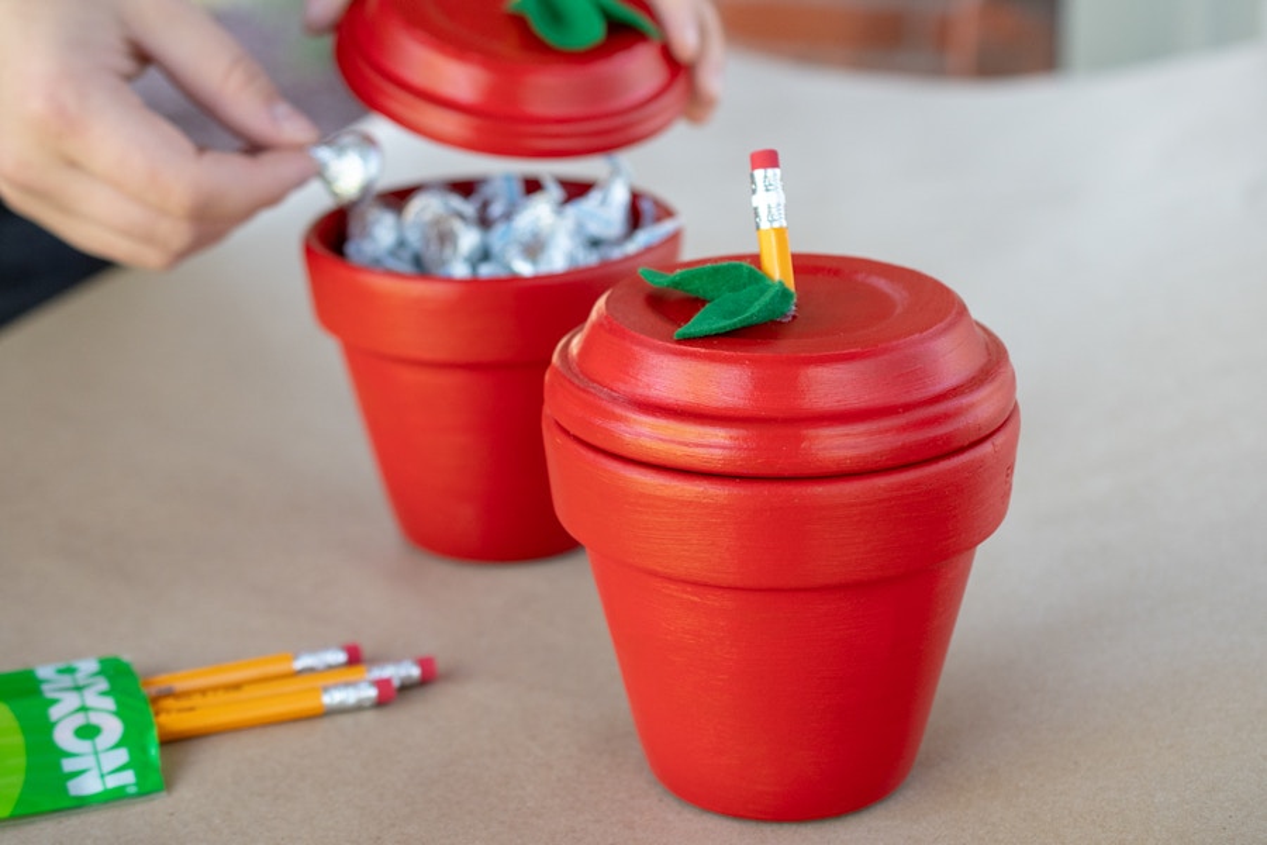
Input: need width of the felt leaf on lid seen at 727,296
Use a full sentence.
Output: The true width of the felt leaf on lid seen at 727,296 is 0.016 m.
Input: Give the true size of the felt leaf on lid seen at 727,296 along its longest axis. Use a full sentence.
Output: The longest side of the felt leaf on lid seen at 727,296 is approximately 0.036 m.
Input: Which one is closer to the lens, the felt leaf on lid seen at 727,296 or the yellow pencil seen at 301,682, in this image? Use a full sentence.
Output: Out of the felt leaf on lid seen at 727,296 and the yellow pencil seen at 301,682, closest to the camera is the felt leaf on lid.
Input: How long would the red pot lid seen at 787,376 be if I held it up to a ruler? Use a full sentence.
Output: The object referred to as the red pot lid seen at 787,376 is roughly 0.101 m long.
Input: What width must the gripper clear to close on the red painted flowerpot seen at 784,526? Use a full sentence.
Output: To grasp the red painted flowerpot seen at 784,526, the gripper must open about 0.094 m.
Input: Range to the red pot lid seen at 787,376? Use a full sentence.
Output: The camera sees the red pot lid seen at 787,376 at a depth of 0.481 m.
